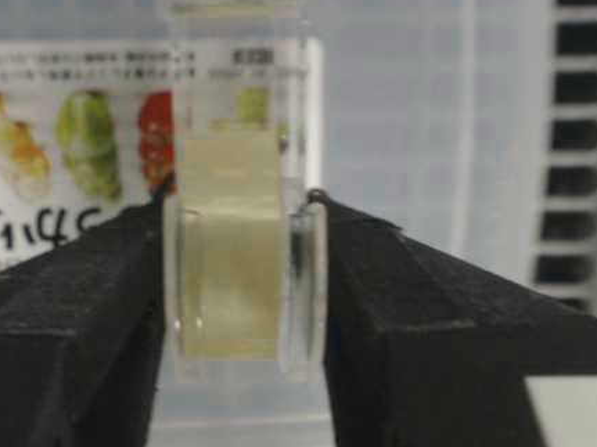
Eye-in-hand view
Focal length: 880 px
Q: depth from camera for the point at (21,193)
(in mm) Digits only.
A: 179
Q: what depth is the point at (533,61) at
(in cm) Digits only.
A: 18.1
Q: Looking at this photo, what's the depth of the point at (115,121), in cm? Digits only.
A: 17.6
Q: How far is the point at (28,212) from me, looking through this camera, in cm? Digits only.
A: 18.0
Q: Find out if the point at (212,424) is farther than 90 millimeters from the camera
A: Yes.
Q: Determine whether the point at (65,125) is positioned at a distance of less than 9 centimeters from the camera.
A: No.
